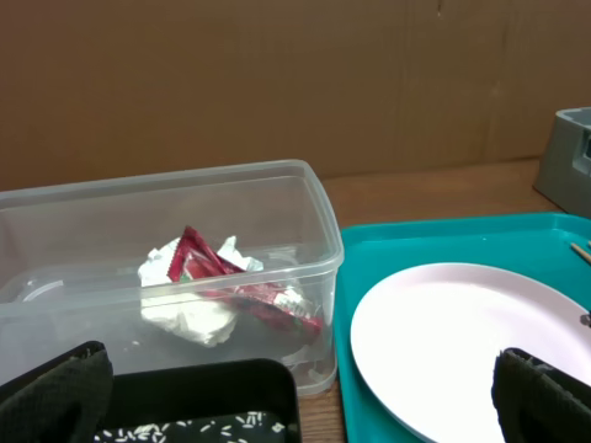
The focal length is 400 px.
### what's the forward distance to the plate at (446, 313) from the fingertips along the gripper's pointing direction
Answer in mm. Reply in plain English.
The forward distance from the fingertips along the approach axis to the plate at (446, 313) is 197mm.

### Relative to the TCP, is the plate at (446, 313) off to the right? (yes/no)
yes

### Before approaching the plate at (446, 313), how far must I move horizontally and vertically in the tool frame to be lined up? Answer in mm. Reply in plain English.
The alignment correction needed for the plate at (446, 313) in the gripper frame is 120mm to the right and 144mm down.

